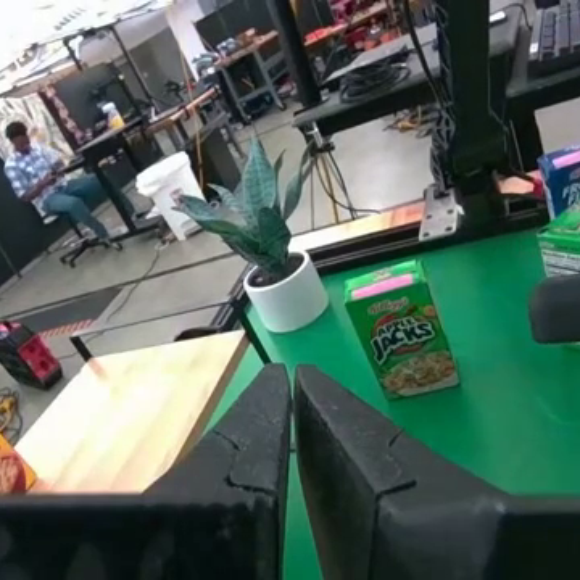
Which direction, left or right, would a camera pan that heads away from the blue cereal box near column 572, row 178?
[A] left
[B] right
[A] left

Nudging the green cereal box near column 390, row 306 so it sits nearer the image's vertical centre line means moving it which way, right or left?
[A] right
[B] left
[B] left

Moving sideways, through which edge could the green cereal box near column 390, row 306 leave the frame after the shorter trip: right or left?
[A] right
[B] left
[A] right

